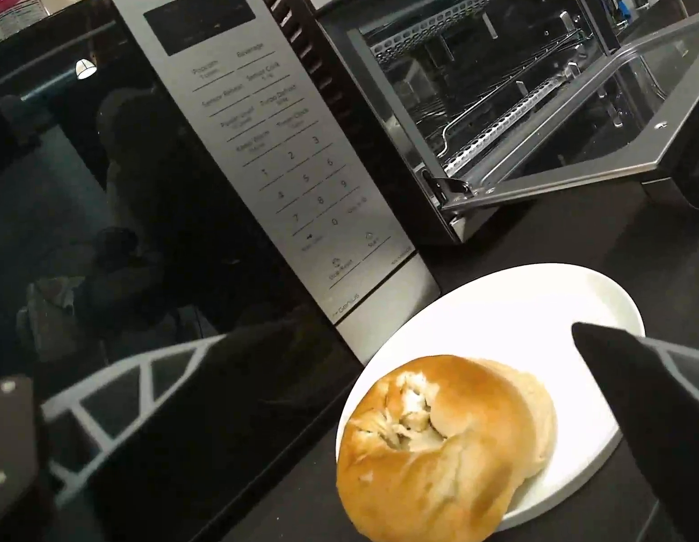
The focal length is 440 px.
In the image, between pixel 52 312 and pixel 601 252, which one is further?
pixel 601 252

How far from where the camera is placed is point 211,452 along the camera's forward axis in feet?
0.921

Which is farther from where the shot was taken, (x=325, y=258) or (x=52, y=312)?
(x=325, y=258)

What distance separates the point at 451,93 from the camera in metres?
0.384

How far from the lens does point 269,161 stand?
282 millimetres

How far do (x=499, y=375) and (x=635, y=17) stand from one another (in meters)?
1.320

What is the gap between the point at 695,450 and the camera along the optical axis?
0.063 metres

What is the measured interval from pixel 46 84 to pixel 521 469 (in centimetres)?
30.2

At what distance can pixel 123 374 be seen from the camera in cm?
26.1

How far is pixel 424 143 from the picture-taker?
356mm

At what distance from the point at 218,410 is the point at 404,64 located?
0.985 ft

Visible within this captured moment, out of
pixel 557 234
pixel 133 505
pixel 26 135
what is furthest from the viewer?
pixel 557 234

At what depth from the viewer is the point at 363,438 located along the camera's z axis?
0.705ft

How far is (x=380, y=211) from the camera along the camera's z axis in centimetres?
32.1

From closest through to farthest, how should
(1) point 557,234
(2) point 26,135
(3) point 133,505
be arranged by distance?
1. (2) point 26,135
2. (3) point 133,505
3. (1) point 557,234

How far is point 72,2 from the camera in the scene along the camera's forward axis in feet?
1.774

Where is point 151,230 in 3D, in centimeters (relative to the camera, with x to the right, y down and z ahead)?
(-11.3, -2.2, 25.7)

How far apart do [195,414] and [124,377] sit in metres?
0.046

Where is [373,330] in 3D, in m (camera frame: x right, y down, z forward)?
(0.016, 0.044, 0.322)

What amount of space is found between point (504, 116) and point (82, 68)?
14.02 inches

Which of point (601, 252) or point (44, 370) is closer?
point (44, 370)

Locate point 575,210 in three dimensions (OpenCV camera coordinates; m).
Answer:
(0.195, -0.050, 0.351)

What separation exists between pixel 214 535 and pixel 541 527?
206mm
